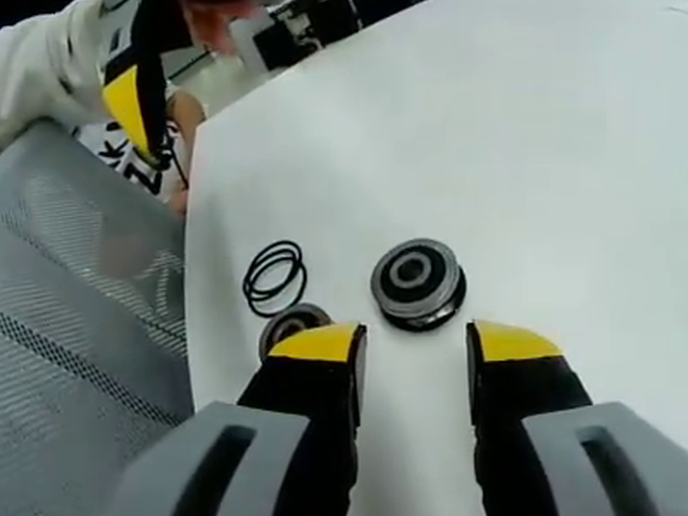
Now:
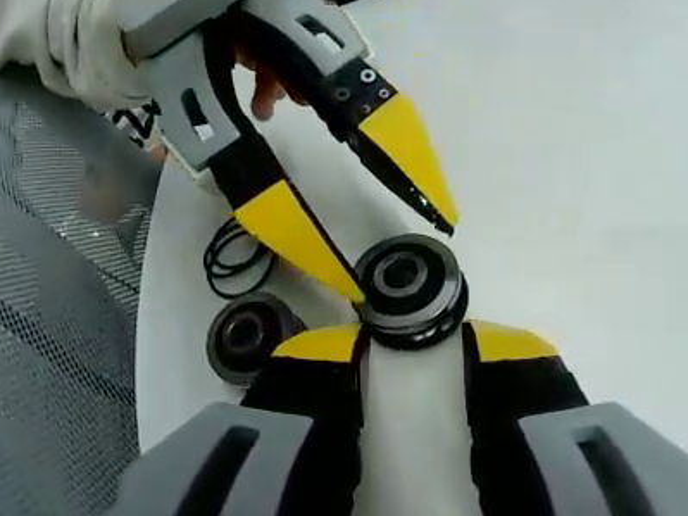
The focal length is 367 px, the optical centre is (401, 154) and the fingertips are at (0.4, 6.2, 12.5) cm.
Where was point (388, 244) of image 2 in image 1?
[401, 250]
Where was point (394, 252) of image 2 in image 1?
[405, 254]
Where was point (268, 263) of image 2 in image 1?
[300, 281]
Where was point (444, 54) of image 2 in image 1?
[427, 82]
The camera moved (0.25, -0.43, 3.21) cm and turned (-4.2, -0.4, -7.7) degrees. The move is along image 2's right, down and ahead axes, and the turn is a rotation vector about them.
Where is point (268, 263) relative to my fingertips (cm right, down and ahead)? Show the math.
Same point in image 1: (300, 281)
Lens distortion: noticeable, but triangulation still works here
Corrected for the turn = (300, 281) rotated by (4.2, 0.4, 7.7) degrees = (291, 237)
Shift in y = 237 - 263 = -26 px
Pixels from centre = 237 - 154 = 83 px
Depth = (focal length * move down - pixels from centre * move ahead) / shift = (367 * (-0.43) - 83 * 3.21) / (-26) = (-157.81 - 266.43) / (-26) = -424.24 / (-26) = 16.3 cm
Right of the camera: about -6.4 cm
Down from the camera: about 5.2 cm
From the fingertips = (right, down, depth) - fingertips = (-6.4, 5.2, 16.3) - (0.4, 6.2, 12.5) = (-6.8, -1.0, 3.8) cm
Between the fingers? no
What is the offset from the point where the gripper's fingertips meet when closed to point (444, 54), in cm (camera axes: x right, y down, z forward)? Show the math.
Same point in image 1: (427, 82)
Lens distortion: small
Corrected for the turn = (427, 82) rotated by (4.2, 0.4, 7.7) degrees = (441, 58)
Shift in y = 58 - 54 = 4 px, too small to triangulate
Estimated depth: about 32.0 cm
Right of the camera: about 3.8 cm
Down from the camera: about -9.0 cm
From the fingertips = (right, down, depth) - fingertips = (3.8, -9.0, 32.0) - (0.4, 6.2, 12.5) = (3.4, -15.2, 19.5) cm
Between the fingers? no
